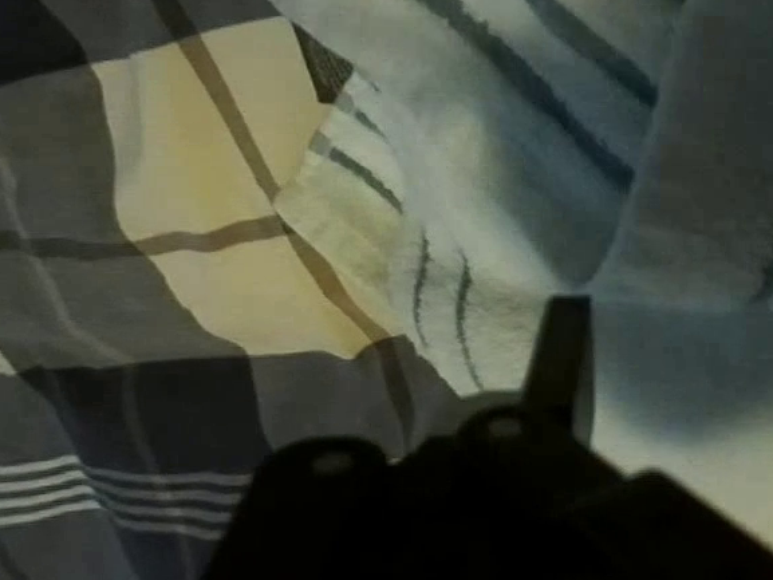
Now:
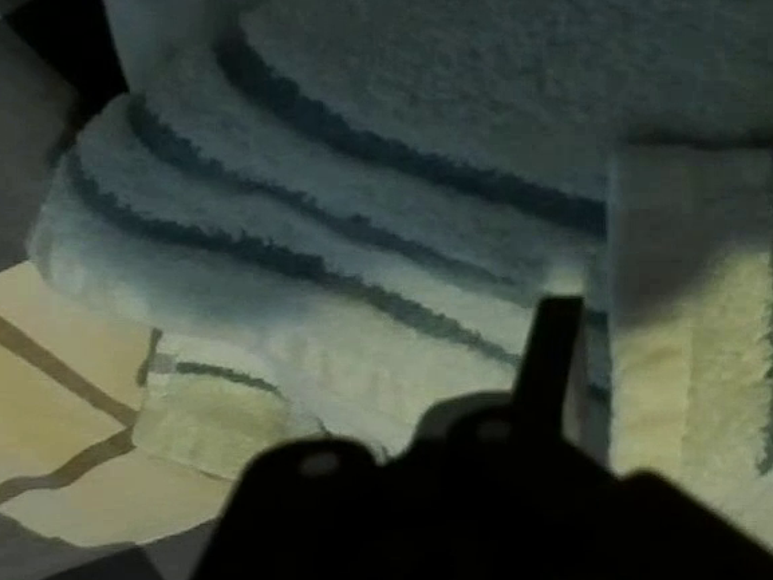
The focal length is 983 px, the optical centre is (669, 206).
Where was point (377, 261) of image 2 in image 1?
[504, 6]
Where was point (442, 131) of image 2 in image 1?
out of view
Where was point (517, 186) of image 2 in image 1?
out of view
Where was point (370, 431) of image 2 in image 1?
[452, 213]
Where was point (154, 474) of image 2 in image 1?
[280, 269]
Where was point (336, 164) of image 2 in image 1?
out of view
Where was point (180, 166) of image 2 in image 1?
out of view
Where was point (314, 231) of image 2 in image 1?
out of view
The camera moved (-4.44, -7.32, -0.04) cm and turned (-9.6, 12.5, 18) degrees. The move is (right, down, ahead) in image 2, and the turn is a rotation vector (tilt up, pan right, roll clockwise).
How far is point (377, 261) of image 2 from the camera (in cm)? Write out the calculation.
In image 1: (504, 6)
Lens distortion: small
With the camera's turn undone = (504, 6) rotated by (9.6, -12.5, -18) degrees = (171, -87)
Shift in y = -87 − 261 = -348 px
Pixels from centre = -87 − 206 = -293 px
Depth = (focal length × move down − pixels from centre × move ahead) / shift = (983 × (-7.32) − (-293) × (-0.04)) / (-348) = (-7195.56 − 11.72) / (-348) = -7207.28 / (-348) = 20.7 cm
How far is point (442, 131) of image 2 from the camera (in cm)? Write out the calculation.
In image 1: out of view, so can't triangulate
Depth by eye ≈ 18.0 cm
